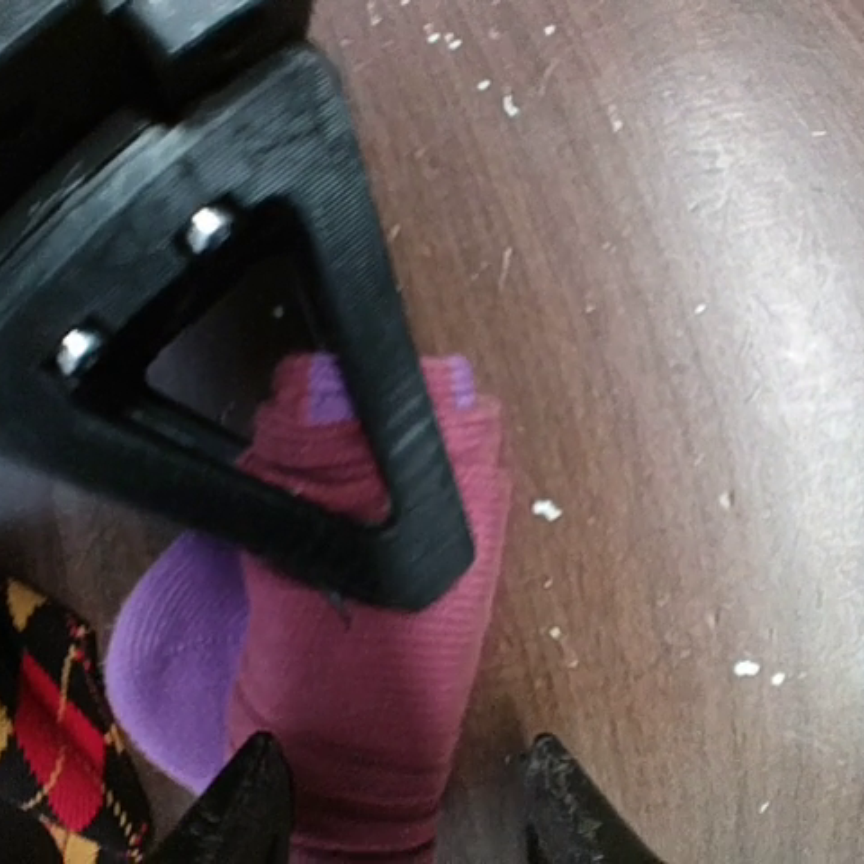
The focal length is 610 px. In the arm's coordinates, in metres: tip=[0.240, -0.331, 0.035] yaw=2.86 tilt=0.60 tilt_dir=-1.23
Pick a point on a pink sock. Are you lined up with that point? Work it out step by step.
Pink sock: at (362, 697)
Going straight down, the gripper lands at: (403, 763)
Offset right in the image ≈ -0.006 m
Offset up in the image ≈ 0.013 m
Image right, in the arm's axes = (cos(yaw), sin(yaw)) = (cos(2.86), sin(2.86)) = (-0.961, 0.278)
Image up, in the arm's axes = (-sin(yaw), cos(yaw)) = (-0.278, -0.961)
Move = offset right × image right + offset up × image up = -0.006 × (-0.961, 0.278) + 0.013 × (-0.278, -0.961) = (0.002, -0.014) m
Goal = tip + move = (0.240, -0.331) + (0.002, -0.014) = (0.242, -0.345) m
Distance to move = √(0.002² + (-0.014)²) = 0.014 m
Lined up (within 0.02 m)? 0.014 < 0.02, so yes
